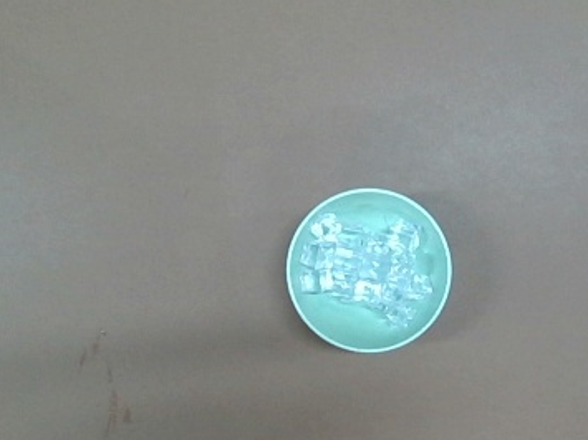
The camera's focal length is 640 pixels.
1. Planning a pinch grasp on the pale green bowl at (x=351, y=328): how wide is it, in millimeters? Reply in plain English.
The physical width of the pale green bowl at (x=351, y=328) comes out to 136 millimeters.
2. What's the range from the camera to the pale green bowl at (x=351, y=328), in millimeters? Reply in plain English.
As far as I can tell, the pale green bowl at (x=351, y=328) is 551 millimeters from the camera.
